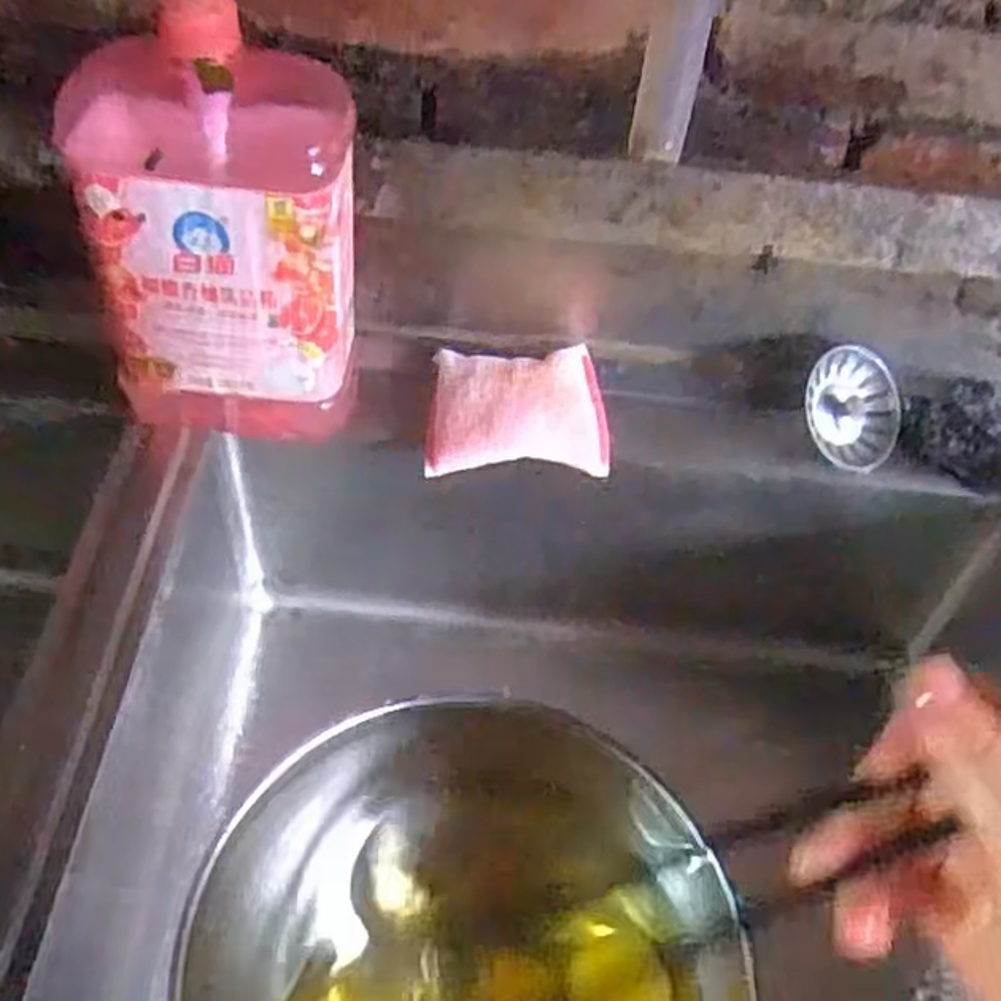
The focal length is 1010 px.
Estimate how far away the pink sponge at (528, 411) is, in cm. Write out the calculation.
Endpoints: (428, 419), (607, 419)
Actual size: about 11.0 cm
Apparent size = 607 - 428 = 179 px
Distance = focal length * actual size / apparent size = 1010 * 11.0 / 179 = 62.1 cm
